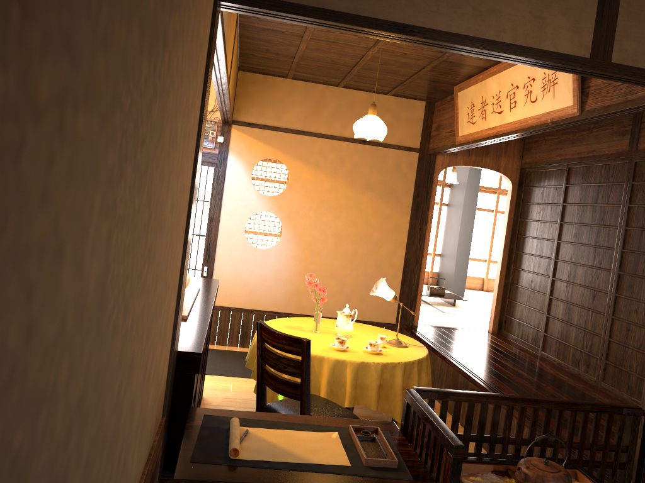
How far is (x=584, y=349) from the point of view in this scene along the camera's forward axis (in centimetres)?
509

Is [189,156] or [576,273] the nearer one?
[189,156]

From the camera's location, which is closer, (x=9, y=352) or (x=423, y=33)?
(x=9, y=352)

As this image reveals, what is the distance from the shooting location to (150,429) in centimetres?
186

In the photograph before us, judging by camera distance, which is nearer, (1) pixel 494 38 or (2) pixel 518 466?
(2) pixel 518 466

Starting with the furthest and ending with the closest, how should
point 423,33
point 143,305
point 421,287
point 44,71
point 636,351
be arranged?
point 421,287
point 636,351
point 423,33
point 143,305
point 44,71

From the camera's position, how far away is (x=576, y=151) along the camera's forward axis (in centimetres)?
557

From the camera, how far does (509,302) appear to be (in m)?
6.63

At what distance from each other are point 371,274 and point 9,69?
6.07 m

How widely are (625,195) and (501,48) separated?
2997 mm

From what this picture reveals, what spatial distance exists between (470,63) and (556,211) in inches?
81.9

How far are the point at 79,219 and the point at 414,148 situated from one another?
19.5ft

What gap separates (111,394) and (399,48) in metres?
4.06

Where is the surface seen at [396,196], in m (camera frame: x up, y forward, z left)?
(0.33, 6.42, -0.85)

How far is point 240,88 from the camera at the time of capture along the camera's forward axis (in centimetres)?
610

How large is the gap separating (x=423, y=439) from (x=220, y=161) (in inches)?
176

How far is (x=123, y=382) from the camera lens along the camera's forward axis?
46.6 inches

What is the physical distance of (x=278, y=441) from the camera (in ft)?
6.83

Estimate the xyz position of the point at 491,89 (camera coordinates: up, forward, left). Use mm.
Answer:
(1157, 4752, -1439)

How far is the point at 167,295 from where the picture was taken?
6.05ft

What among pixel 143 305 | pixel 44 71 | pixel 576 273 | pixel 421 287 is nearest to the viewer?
pixel 44 71

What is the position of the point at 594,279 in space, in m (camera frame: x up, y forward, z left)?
(-0.49, 5.07, -2.47)

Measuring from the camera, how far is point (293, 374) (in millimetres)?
3055
